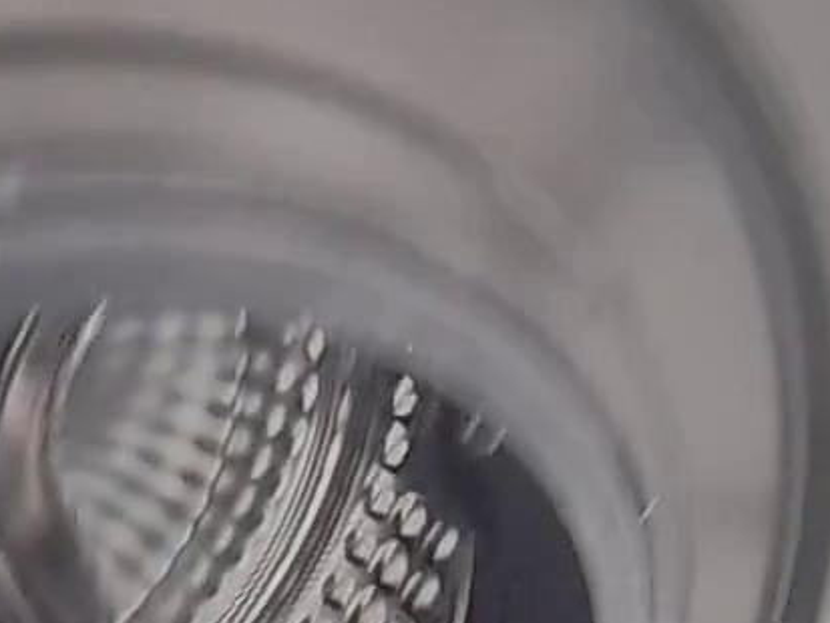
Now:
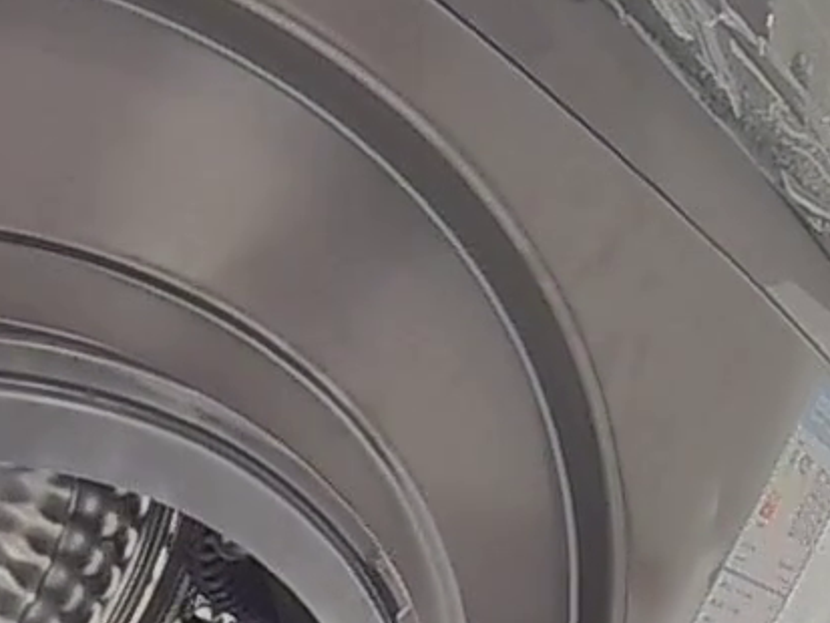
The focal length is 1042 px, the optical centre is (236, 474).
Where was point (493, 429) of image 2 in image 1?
[741, 315]
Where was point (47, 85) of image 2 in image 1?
out of view
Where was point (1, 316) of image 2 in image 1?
[276, 162]
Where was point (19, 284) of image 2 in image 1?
[294, 128]
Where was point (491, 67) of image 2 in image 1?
out of view
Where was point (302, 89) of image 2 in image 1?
out of view
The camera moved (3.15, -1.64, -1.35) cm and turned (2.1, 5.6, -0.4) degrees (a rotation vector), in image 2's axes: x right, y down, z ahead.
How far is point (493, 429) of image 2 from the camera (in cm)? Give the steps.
In image 1: (741, 315)
Lens distortion: too large to triangulate
Depth ≈ 25.0 cm
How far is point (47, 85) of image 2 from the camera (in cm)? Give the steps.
In image 1: out of view, so can't triangulate
Depth ≈ 16.6 cm
